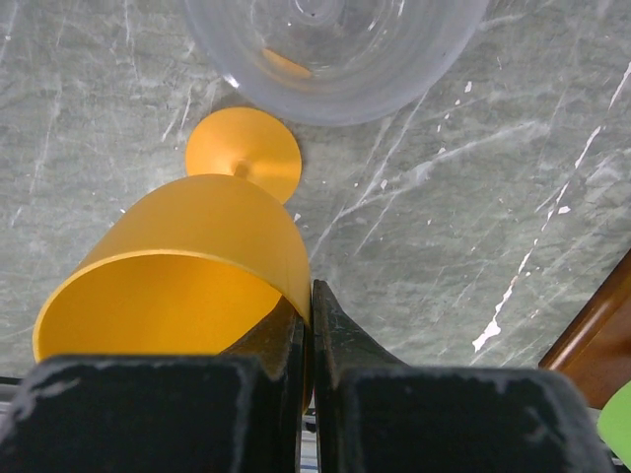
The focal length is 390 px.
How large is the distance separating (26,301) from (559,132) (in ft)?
1.395

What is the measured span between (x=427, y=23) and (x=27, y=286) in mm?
348

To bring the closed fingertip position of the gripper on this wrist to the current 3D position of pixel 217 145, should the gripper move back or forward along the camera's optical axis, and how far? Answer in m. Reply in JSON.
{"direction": "forward", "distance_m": 0.097}

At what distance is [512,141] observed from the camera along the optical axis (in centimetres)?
26.6

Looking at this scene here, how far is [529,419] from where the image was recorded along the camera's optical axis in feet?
0.109

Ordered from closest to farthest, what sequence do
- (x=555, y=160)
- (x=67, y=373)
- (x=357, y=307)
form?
(x=67, y=373) → (x=555, y=160) → (x=357, y=307)

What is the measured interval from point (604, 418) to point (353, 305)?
7.17 inches

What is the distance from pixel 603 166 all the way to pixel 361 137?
18.1 centimetres

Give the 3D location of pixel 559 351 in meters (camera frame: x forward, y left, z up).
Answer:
(0.358, -0.230, -0.105)

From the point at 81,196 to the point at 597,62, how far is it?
356 mm

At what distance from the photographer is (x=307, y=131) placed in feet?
0.839

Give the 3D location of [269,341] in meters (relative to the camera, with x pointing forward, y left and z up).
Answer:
(0.090, 0.010, -0.024)

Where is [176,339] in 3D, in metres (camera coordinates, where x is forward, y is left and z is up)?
(0.157, 0.056, -0.041)

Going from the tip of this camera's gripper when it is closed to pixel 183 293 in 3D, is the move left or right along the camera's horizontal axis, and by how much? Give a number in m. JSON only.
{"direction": "left", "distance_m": 0.058}

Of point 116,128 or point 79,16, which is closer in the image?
point 79,16

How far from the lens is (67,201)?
271mm

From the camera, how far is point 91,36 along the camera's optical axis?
0.223 metres

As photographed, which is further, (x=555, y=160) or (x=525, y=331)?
(x=525, y=331)

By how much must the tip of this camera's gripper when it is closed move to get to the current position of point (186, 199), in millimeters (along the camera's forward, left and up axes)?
(-27, 42, 31)

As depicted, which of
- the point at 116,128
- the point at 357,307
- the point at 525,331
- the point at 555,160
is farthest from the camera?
the point at 525,331

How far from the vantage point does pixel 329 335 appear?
0.095 m

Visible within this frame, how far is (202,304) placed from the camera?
0.559 ft

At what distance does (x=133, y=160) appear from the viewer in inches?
10.20

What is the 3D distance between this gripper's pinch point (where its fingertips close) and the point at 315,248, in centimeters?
15.1

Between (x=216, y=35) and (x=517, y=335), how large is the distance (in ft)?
1.143

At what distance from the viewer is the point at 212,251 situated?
9.9cm

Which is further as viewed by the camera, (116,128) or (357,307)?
(357,307)
